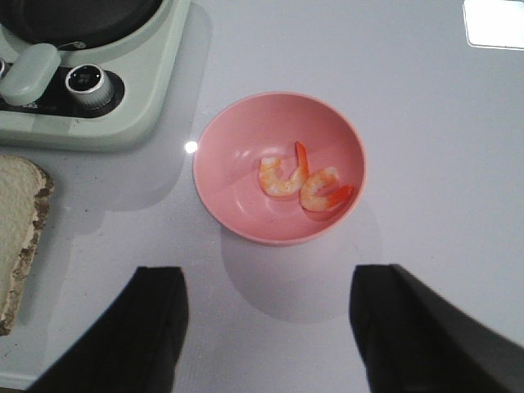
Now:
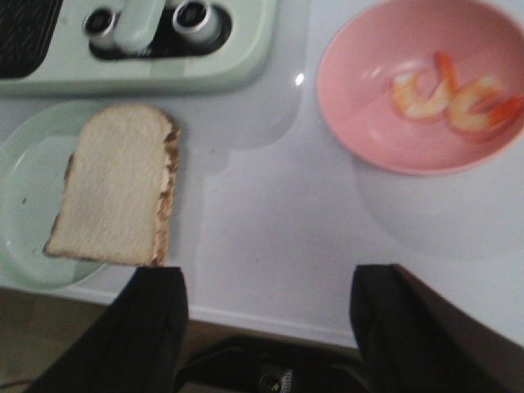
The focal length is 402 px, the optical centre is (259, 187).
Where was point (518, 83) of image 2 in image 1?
[351, 176]
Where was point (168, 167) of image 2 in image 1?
[34, 223]
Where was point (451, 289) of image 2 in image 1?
[295, 350]
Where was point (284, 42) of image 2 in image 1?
[171, 117]
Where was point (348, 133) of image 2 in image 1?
[215, 202]
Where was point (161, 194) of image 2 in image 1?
[22, 251]
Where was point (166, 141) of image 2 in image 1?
[37, 196]
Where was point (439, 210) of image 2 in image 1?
[290, 277]
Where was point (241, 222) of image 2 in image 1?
[107, 282]
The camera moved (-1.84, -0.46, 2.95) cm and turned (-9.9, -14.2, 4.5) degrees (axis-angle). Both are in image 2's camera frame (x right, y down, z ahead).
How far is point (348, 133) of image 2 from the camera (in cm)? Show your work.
Match in image 1: (215, 202)
Lens distortion: small
Without the rotation = (215, 202) rotated by (9.9, 14.2, -4.5) degrees = (314, 131)
Disparity in x = 314 − 348 = -34 px
Pixels from centre = 314 − 259 = 55 px
Depth = (focal length × move right − pixels from centre × move ahead) / disparity = (402 × (-1.84) − 55 × 2.95) / (-34) = (-739.68 − 162.25) / (-34) = -901.93 / (-34) = 26.5 cm
